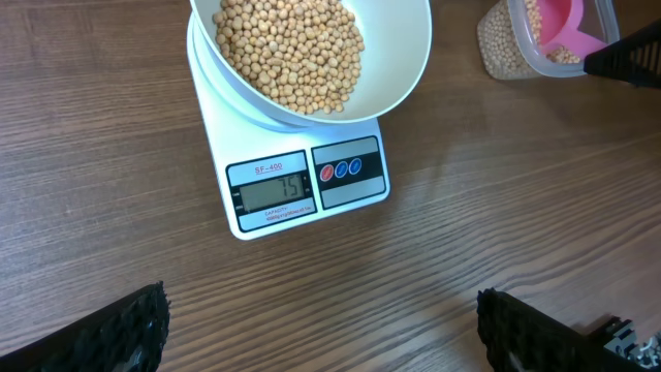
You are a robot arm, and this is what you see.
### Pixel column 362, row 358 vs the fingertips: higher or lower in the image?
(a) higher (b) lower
b

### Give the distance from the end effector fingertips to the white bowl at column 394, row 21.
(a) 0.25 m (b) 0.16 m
a

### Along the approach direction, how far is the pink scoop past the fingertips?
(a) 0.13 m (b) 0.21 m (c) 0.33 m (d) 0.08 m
c

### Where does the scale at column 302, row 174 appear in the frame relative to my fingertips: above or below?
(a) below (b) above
b

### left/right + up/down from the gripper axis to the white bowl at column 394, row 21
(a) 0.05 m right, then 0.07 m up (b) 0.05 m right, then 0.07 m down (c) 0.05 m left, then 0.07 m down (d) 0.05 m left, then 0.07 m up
a

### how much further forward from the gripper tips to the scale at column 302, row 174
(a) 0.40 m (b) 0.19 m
b

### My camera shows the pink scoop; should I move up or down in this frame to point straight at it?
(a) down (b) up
b

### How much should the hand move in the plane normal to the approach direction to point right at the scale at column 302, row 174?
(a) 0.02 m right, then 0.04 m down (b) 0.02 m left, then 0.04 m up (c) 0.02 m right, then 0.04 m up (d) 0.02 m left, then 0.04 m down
d

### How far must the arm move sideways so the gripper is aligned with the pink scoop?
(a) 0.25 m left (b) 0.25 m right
b

